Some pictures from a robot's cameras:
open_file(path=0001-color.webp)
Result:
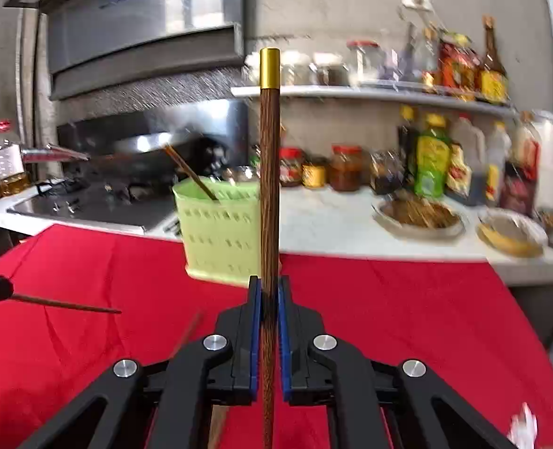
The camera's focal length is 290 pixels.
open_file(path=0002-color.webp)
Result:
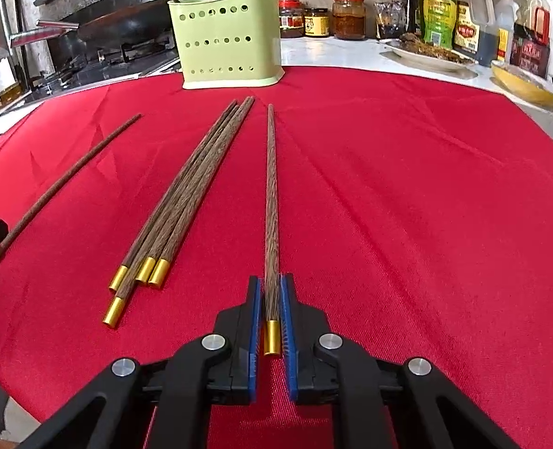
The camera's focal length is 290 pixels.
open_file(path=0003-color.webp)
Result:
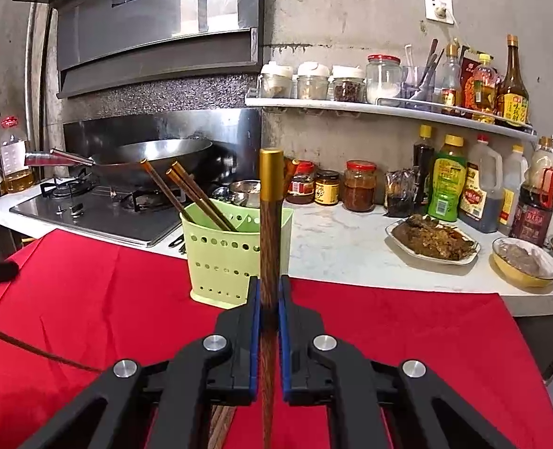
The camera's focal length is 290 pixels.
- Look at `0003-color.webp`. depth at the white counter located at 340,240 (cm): 62
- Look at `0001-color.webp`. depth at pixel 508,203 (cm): 57
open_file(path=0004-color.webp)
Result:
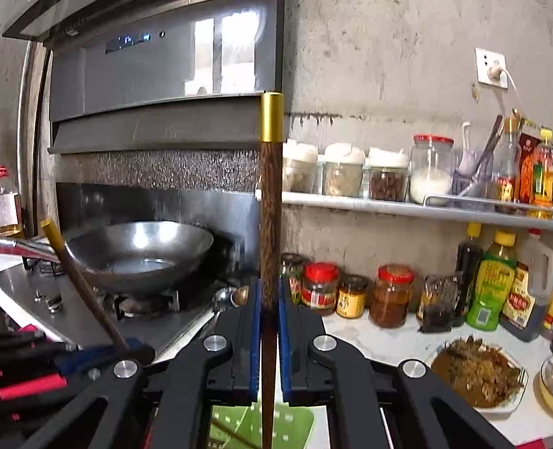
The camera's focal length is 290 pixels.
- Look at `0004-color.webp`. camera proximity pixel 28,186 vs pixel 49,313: pixel 49,313
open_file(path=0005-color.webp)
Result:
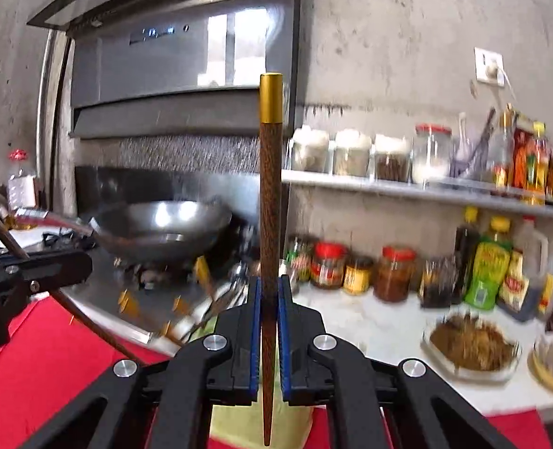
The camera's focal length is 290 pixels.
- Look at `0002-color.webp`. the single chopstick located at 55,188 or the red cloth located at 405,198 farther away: single chopstick
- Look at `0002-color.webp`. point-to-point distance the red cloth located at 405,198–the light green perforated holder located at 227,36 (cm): 29
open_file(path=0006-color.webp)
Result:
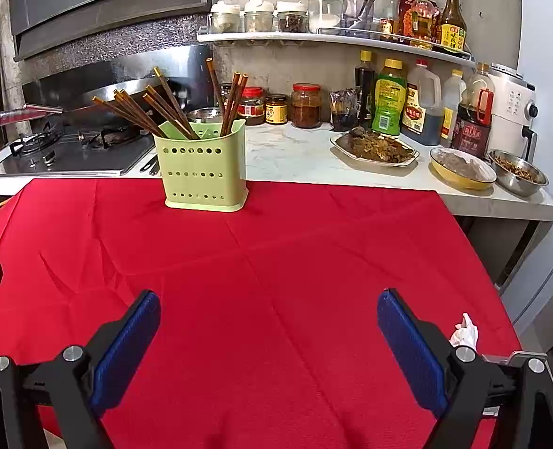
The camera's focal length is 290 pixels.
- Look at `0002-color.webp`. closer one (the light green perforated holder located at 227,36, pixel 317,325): pixel 317,325
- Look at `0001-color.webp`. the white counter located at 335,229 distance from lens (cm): 59
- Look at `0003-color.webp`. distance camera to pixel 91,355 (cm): 29
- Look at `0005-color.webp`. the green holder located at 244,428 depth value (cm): 27
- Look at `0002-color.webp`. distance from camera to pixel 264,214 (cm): 17
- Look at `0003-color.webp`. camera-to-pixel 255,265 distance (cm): 36
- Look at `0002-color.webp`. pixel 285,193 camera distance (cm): 19
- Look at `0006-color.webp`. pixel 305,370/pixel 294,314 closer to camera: pixel 305,370
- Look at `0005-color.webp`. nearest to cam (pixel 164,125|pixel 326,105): pixel 326,105
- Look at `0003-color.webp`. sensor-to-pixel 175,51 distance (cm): 75
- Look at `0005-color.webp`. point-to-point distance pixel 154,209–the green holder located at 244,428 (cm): 68
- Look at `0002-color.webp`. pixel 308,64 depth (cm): 44
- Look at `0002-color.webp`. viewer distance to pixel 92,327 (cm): 12
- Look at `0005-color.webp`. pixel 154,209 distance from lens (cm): 80
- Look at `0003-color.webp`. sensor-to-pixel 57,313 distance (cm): 34
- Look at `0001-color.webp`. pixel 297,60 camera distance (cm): 65
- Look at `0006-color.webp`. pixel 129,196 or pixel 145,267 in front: pixel 145,267
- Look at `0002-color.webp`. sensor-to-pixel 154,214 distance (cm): 17
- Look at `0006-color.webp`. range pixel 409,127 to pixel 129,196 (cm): 80
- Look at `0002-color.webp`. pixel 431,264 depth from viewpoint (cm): 14
